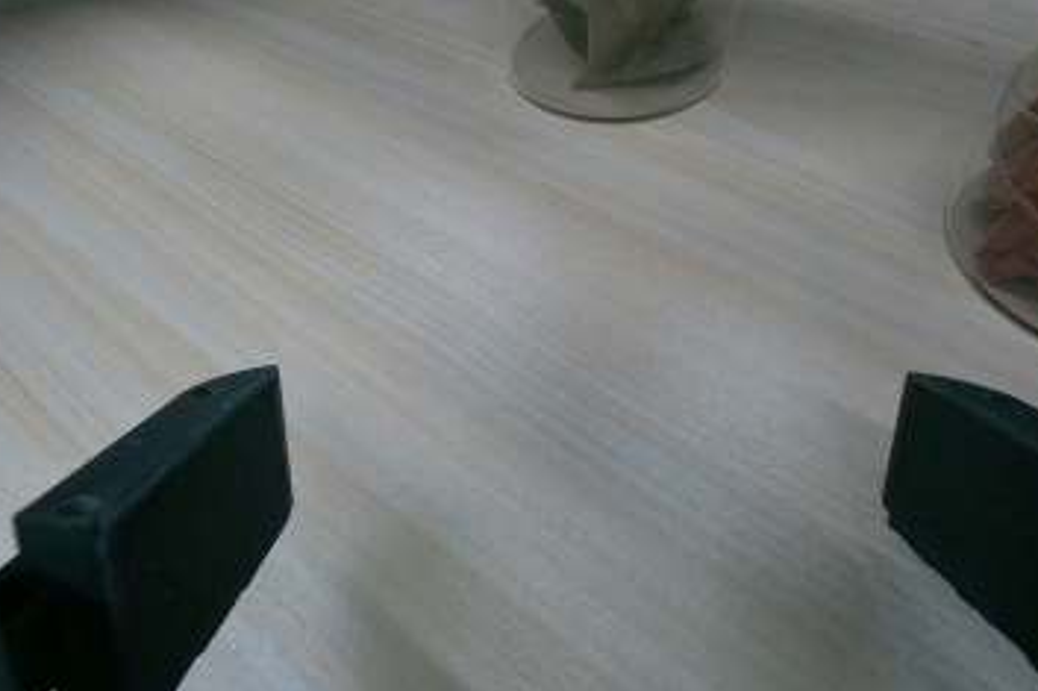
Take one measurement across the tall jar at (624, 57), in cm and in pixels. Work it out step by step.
Real size ≈ 5.8 cm
Opposite edges: (510, 57), (727, 57)
Apparent size = 727 − 510 = 217 px
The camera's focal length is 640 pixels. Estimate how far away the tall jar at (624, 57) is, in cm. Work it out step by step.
Distance from the camera = focal length × real size / apparent size = 640 × 5.8 / 217 = 17.1 cm
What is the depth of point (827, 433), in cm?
11.5
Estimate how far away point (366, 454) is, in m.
0.12
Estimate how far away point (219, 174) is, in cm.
17.0
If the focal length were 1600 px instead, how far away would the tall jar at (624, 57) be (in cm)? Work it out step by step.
Distance from the camera = focal length × real size / apparent size = 1600 × 5.8 / 217 = 42.8 cm
